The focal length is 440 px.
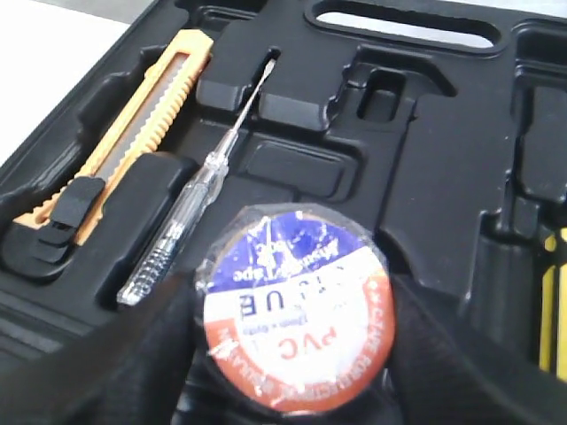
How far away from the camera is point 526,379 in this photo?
70 millimetres

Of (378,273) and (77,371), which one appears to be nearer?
(77,371)

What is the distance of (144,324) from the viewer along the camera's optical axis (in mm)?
83

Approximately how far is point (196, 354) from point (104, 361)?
0.038 meters

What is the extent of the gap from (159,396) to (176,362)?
1.1 cm

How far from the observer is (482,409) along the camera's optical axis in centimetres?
6.2

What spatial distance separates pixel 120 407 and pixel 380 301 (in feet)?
0.195

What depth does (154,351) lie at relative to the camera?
7.7 centimetres

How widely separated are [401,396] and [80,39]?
284mm

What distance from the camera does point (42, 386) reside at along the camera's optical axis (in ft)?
0.198

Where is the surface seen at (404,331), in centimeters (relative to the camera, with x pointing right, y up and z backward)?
(2.7, -3.0, -9.6)

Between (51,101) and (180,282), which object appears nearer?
(180,282)

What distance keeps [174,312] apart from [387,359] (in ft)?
0.167

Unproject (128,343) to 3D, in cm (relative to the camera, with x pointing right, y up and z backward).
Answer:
(-2.7, -2.6, -7.6)

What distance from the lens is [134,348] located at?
2.93 inches

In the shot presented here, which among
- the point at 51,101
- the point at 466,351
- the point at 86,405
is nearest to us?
the point at 86,405

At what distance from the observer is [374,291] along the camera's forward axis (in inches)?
3.97

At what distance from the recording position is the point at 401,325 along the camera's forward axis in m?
0.097

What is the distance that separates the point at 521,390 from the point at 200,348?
6.2 cm

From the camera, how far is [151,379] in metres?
0.075

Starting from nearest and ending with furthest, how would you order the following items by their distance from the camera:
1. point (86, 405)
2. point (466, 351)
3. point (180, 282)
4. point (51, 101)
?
1. point (86, 405)
2. point (466, 351)
3. point (180, 282)
4. point (51, 101)

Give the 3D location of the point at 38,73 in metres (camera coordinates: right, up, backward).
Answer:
(-0.148, 0.074, -0.267)

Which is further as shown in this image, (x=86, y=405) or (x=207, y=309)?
(x=207, y=309)
